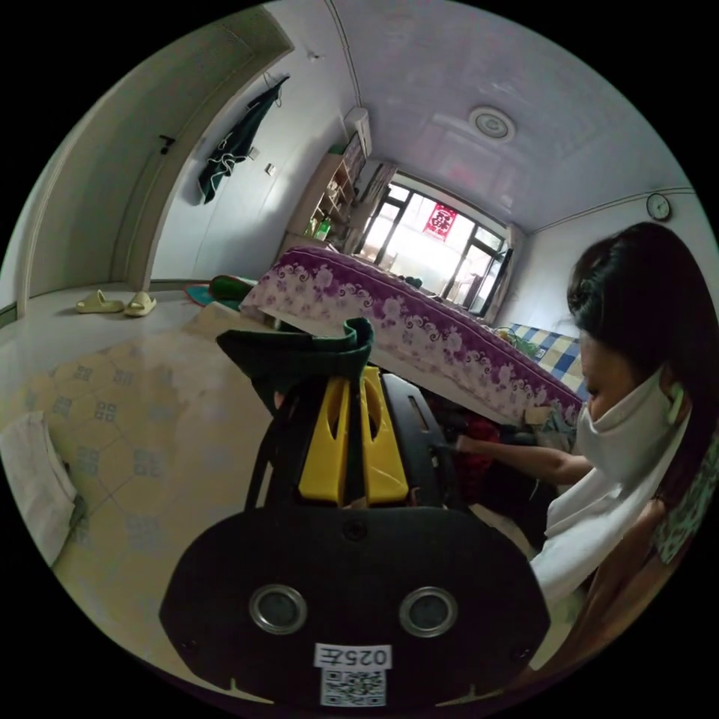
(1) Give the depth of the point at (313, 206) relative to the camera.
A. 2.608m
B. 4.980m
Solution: A.
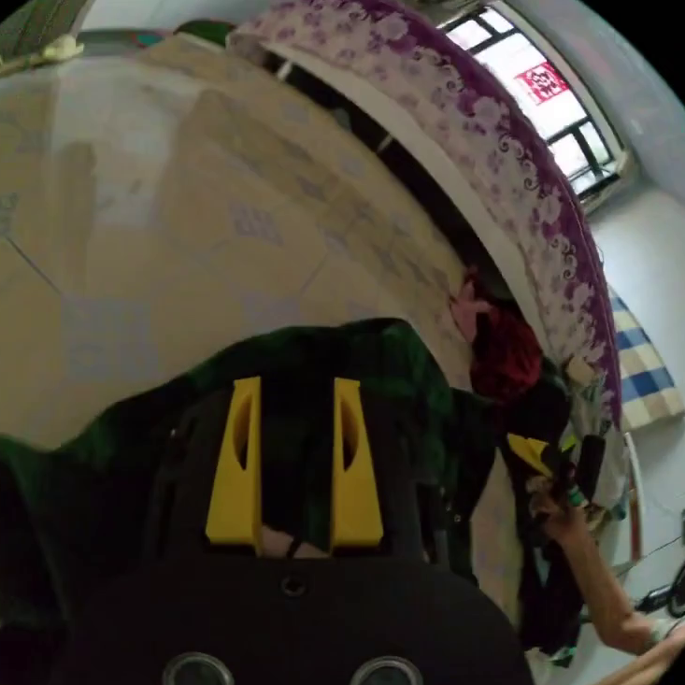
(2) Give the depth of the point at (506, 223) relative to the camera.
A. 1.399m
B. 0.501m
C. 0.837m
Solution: C.
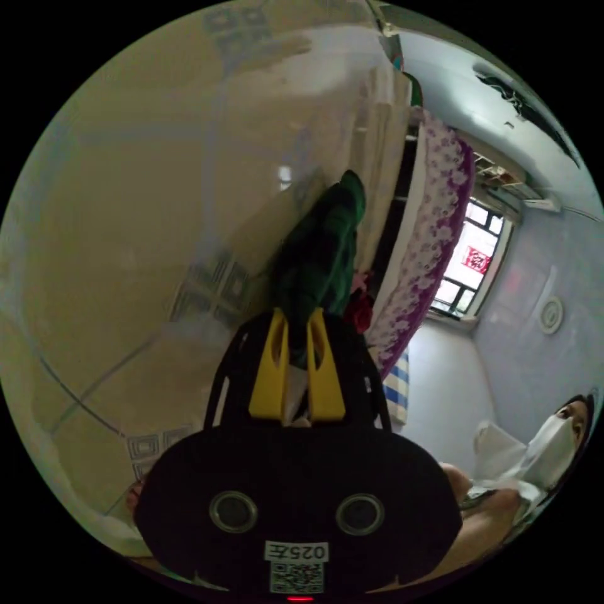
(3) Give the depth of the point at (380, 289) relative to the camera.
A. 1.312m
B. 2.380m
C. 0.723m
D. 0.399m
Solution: A.
